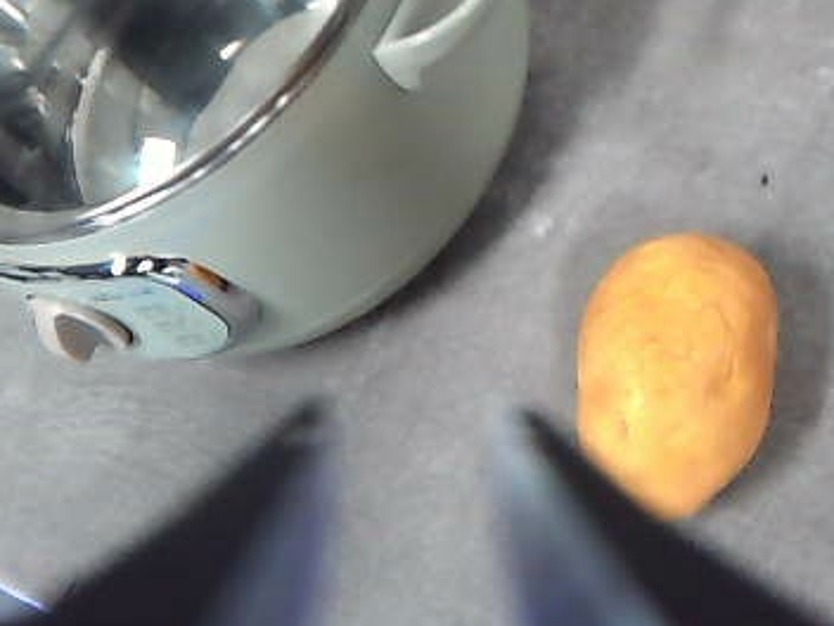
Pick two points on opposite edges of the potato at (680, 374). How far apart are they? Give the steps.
Physical size ≈ 6.1 cm
Edges: (576, 374), (775, 374)
Size in the image = 775 - 576 = 199 px
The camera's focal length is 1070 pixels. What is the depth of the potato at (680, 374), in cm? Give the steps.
Depth = focal length · physical size / size in the image = 1070 · 6.1 / 199 = 32.8 cm
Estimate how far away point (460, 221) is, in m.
0.416
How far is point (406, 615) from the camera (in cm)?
38.6
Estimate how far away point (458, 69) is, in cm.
37.6
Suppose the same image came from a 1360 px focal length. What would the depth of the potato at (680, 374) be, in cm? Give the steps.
Depth = focal length · physical size / size in the image = 1360 · 6.1 / 199 = 41.7 cm
